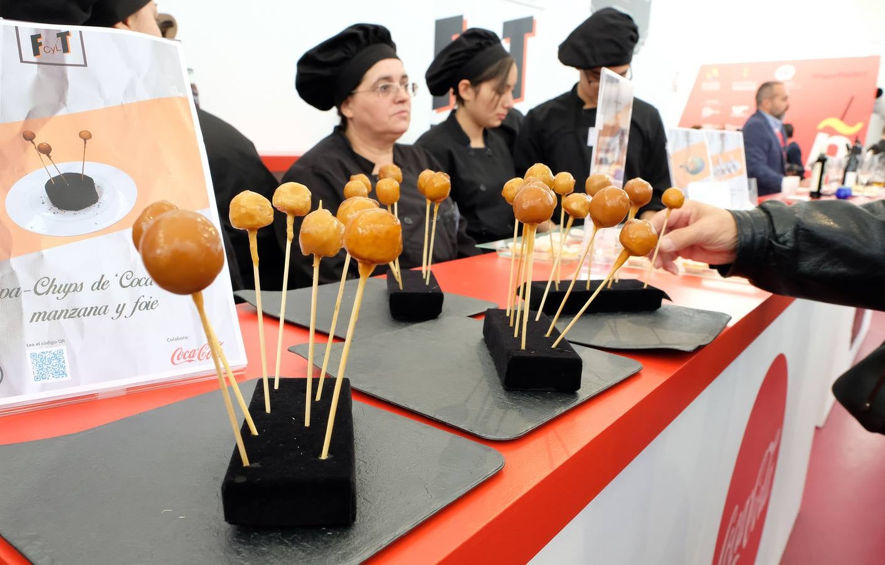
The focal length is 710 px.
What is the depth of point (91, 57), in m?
0.655
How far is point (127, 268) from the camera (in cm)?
66.3
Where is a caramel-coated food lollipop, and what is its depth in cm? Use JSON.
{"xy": [190, 274], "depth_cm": 41.2}
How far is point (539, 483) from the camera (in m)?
0.536
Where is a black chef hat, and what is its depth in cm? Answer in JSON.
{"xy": [342, 64], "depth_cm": 157.3}
